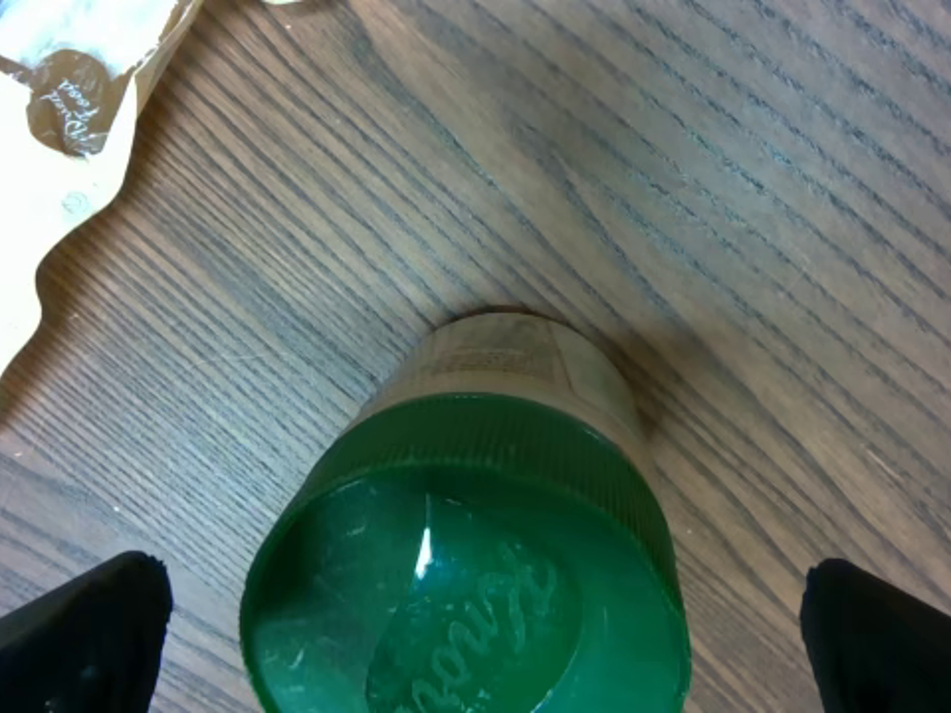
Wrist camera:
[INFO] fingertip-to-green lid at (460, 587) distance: 9 millimeters
